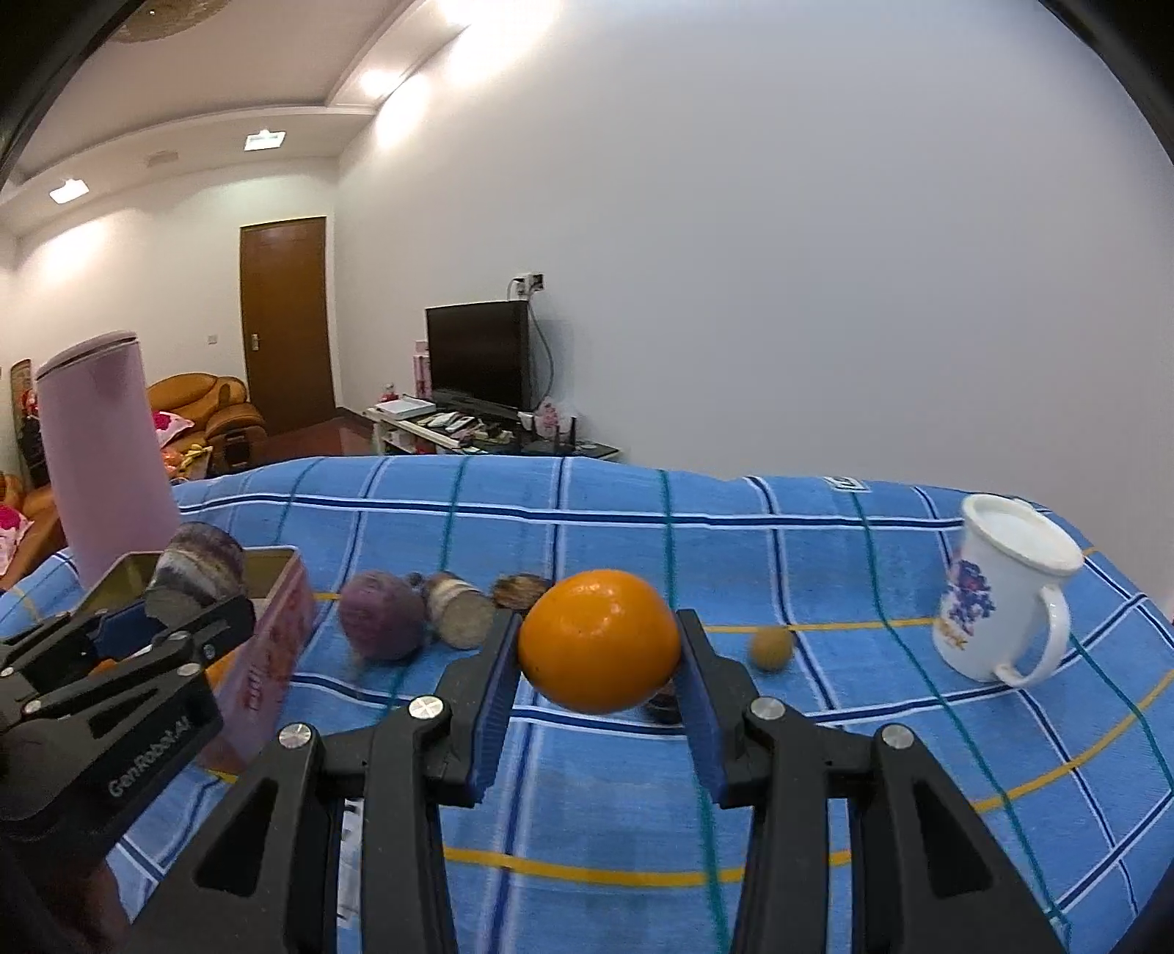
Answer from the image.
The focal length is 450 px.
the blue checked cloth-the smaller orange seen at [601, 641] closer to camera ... The smaller orange
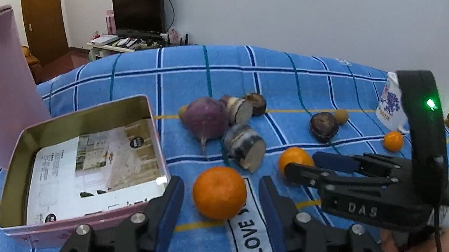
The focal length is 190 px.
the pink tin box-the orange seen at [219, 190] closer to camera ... The orange
